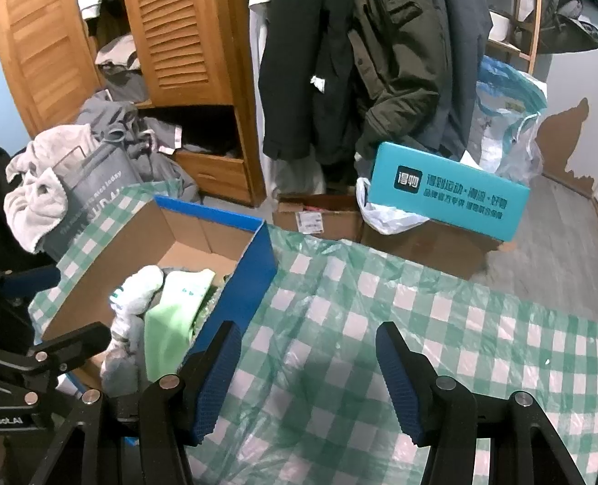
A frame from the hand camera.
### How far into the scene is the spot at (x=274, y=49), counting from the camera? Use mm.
522 mm.

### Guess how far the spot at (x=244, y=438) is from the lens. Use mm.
267 mm.

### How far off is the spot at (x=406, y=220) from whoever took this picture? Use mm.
565 mm.

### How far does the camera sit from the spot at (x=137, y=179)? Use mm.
696 mm.

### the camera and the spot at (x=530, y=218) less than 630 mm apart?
No.

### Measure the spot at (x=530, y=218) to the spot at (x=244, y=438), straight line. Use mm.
1376 mm.

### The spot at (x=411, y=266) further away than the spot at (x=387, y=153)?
No.

